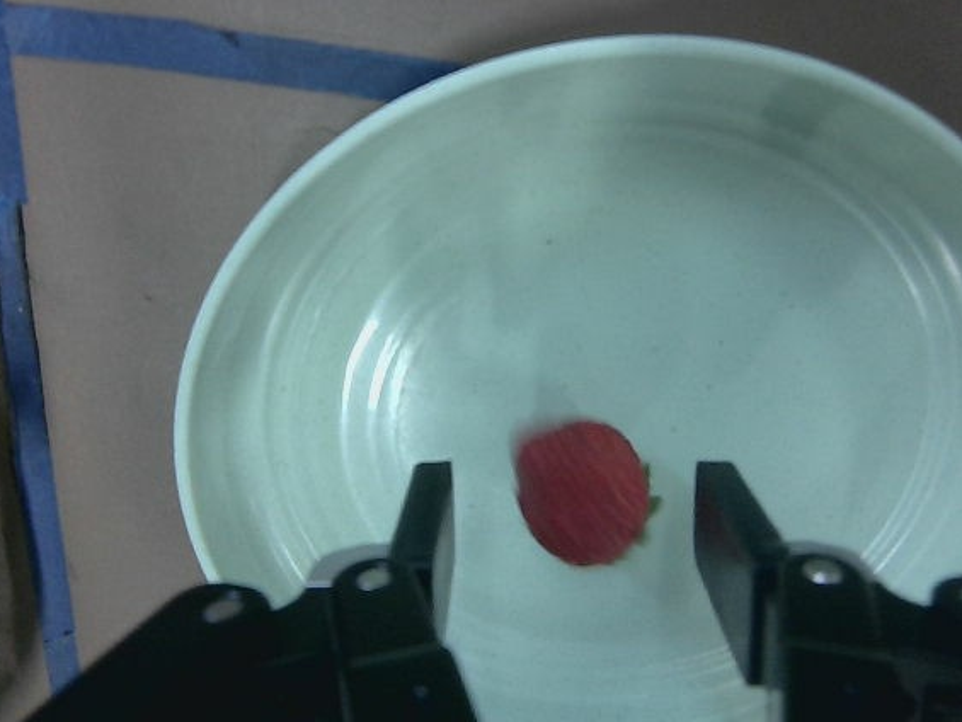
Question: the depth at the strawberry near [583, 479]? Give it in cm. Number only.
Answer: 19.4

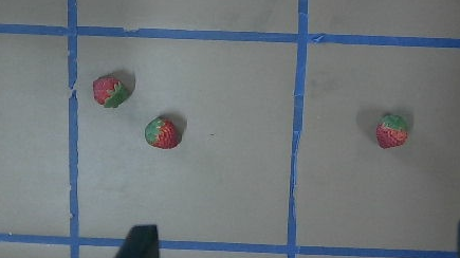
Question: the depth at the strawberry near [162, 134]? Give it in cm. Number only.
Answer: 50.7

